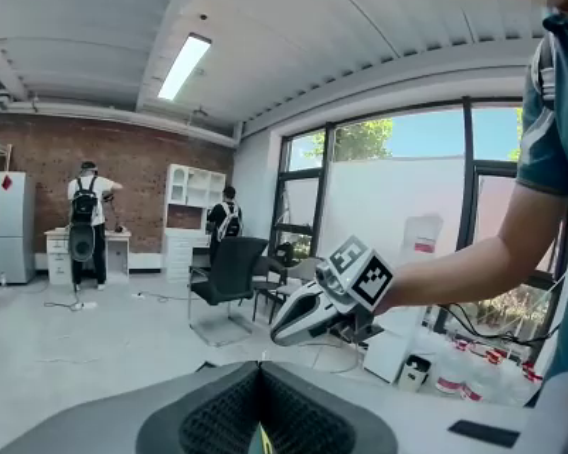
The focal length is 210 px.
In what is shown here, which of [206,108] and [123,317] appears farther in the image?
[206,108]

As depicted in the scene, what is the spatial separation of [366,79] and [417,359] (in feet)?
11.301

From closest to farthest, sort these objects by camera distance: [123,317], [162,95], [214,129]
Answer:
1. [123,317]
2. [162,95]
3. [214,129]

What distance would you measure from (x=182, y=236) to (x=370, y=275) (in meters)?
4.109

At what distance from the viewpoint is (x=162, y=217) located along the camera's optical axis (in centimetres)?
409.8

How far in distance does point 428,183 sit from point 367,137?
115.8cm

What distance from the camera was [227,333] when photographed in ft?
7.596

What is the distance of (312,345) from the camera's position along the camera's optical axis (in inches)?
94.15

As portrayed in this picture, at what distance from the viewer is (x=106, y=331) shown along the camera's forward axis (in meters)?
1.659

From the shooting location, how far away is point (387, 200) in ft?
9.417

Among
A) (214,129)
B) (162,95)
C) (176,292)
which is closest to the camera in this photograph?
(162,95)

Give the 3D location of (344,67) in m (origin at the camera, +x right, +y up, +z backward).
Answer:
(0.865, 2.199, -2.605)

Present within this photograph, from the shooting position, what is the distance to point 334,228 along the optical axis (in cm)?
347.5

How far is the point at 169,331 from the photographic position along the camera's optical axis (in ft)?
6.666

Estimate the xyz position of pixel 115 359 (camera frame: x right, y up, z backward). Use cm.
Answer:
(-149.1, -116.3, -131.9)

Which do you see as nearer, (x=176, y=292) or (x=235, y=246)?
(x=235, y=246)

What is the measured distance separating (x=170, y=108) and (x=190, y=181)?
1.599 meters

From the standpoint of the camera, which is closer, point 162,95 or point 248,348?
point 248,348

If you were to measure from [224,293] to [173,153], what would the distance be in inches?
138.10

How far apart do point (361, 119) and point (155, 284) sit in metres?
4.463

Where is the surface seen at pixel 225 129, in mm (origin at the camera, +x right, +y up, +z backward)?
(-1348, 2392, -4871)

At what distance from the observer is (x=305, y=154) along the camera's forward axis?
13.332ft

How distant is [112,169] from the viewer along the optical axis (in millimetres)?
3360
